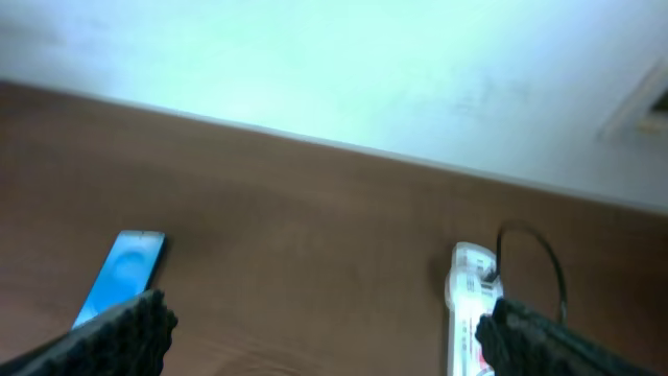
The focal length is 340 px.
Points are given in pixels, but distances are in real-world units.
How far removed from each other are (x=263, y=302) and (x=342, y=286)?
114 millimetres

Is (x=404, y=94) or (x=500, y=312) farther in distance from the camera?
(x=404, y=94)

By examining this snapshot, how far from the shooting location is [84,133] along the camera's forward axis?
669 mm

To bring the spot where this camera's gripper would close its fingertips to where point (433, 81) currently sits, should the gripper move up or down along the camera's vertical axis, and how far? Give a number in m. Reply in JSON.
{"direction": "up", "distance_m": 0.202}

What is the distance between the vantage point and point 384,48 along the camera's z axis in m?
0.517

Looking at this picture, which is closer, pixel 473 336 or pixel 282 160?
pixel 473 336

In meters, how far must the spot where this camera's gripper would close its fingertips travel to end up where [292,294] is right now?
0.405

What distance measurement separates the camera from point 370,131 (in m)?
0.642

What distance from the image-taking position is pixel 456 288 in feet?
1.442

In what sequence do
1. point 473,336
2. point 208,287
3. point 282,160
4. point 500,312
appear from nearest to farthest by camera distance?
1. point 500,312
2. point 473,336
3. point 208,287
4. point 282,160

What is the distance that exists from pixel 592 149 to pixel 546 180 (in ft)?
0.298

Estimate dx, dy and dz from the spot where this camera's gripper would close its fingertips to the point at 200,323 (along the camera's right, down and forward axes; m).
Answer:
(-0.171, 0.145, 0.350)

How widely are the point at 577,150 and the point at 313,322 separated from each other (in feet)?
1.699

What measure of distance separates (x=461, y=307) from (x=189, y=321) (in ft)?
1.173

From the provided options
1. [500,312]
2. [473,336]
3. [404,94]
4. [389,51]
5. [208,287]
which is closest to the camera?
[500,312]

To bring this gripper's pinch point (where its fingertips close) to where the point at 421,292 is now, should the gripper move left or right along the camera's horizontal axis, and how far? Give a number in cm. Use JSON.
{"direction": "right", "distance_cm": 13.1}

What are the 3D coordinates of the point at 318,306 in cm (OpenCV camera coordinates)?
(-1.7, 16.6, 47.0)

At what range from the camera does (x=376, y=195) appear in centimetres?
60.8

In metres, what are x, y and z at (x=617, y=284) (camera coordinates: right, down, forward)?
(0.444, 0.151, 0.520)

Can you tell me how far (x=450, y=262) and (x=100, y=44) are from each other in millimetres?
741

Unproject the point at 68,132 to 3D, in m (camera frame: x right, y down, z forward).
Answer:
(-0.523, -0.109, 0.668)

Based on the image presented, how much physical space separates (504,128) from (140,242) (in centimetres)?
61.2

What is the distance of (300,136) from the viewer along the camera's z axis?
69.2 centimetres

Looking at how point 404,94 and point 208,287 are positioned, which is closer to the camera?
point 208,287

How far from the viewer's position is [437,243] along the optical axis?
0.550 meters

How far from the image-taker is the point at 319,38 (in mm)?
528

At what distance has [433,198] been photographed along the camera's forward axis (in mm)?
612
